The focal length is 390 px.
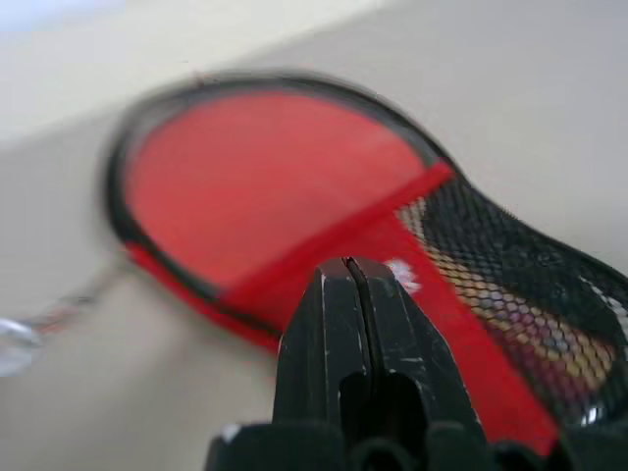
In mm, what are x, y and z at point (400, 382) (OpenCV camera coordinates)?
(14, 23, 60)

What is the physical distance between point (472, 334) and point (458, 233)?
0.047 m

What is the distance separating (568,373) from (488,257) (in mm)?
48

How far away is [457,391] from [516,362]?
0.260 ft

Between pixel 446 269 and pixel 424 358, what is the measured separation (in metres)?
0.090

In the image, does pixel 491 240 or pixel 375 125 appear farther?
pixel 375 125

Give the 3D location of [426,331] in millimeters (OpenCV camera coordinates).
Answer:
(20, 17, 70)

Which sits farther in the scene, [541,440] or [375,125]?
[375,125]

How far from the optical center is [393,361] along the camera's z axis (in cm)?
6.2

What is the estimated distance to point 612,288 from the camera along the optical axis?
15.0cm

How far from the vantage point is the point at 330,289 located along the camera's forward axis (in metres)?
0.075

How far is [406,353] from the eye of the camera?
0.210ft

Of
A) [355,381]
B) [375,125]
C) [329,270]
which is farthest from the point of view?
[375,125]

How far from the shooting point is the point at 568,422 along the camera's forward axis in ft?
0.381

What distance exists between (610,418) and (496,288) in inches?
1.97

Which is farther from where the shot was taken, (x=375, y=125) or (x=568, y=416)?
(x=375, y=125)

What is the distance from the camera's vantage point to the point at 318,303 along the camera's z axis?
7.2 cm

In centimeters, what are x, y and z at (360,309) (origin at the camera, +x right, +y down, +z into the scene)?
(0.8, 1.3, 7.1)

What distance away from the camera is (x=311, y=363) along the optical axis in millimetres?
62

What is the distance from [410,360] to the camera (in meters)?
0.063

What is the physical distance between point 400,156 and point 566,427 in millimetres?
138

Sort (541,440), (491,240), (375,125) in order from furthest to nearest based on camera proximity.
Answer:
(375,125) → (491,240) → (541,440)

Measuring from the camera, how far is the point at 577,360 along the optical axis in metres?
0.127
